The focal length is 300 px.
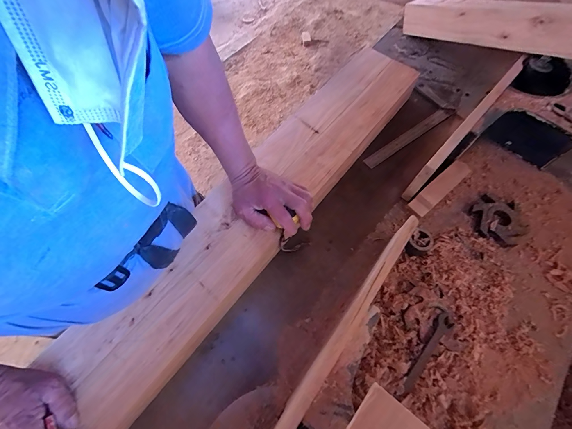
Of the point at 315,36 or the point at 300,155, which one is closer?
the point at 300,155

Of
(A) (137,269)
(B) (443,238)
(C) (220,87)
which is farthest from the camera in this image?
(B) (443,238)

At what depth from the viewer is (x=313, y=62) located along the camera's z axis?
6.867 ft

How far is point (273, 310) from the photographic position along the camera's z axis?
0.55m

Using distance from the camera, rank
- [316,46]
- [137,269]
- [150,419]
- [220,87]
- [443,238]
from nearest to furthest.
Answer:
[137,269] < [220,87] < [150,419] < [443,238] < [316,46]

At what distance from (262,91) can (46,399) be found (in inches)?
73.09

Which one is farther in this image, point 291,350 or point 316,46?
point 316,46

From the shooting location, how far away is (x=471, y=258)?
0.59 m

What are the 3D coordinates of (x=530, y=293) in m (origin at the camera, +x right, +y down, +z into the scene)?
(0.463, 0.149, 0.573)

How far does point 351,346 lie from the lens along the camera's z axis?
1.341 feet

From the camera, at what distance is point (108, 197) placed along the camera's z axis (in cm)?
28.4

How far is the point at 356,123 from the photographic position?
25.71 inches

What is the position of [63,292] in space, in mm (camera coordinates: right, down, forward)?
(-215, 75, 292)

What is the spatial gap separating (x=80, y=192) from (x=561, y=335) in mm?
763

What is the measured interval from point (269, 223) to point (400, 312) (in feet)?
0.89

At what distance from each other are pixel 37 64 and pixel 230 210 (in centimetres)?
39.1

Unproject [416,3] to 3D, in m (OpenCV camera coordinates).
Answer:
(0.382, -0.619, 0.886)

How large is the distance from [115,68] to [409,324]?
0.53m

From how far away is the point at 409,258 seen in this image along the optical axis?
58.3 centimetres

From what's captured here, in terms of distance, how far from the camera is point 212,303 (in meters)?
0.48

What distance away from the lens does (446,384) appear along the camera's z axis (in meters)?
0.48

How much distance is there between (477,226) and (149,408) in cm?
69.1

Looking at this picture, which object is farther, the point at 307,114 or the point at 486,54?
the point at 486,54
